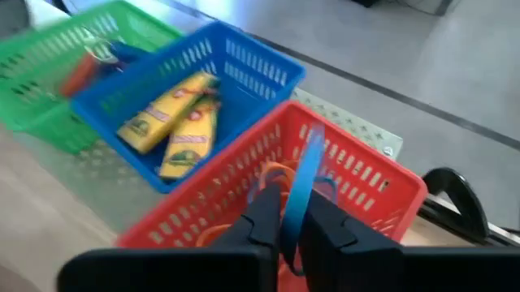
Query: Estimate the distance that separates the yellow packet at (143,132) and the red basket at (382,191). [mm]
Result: Best guess: 190 mm.
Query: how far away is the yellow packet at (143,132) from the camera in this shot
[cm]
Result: About 21.5 cm from the camera.
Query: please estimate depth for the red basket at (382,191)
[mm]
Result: It's roughly 182 mm from the lens.
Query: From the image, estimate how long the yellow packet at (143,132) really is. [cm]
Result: Approximately 9.5 cm.
